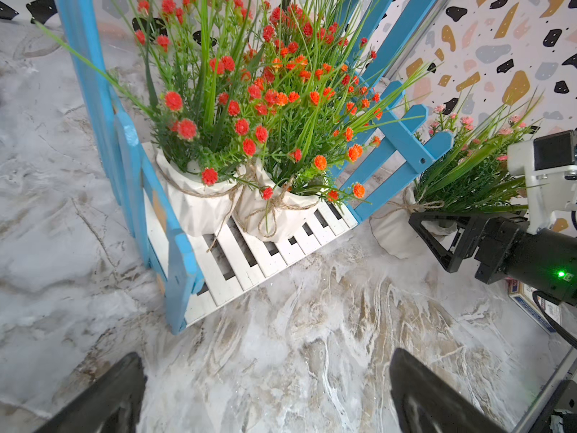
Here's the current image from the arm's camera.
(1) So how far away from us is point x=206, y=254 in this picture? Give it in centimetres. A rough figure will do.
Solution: 25 cm.
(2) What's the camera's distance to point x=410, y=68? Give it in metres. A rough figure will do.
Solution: 0.74 m.
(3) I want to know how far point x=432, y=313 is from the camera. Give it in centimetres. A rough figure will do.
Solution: 37 cm.
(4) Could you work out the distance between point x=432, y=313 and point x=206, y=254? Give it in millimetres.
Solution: 336 mm.
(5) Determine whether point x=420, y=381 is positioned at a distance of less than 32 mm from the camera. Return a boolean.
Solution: False
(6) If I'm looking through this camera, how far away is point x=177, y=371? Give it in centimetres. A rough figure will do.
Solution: 21 cm.
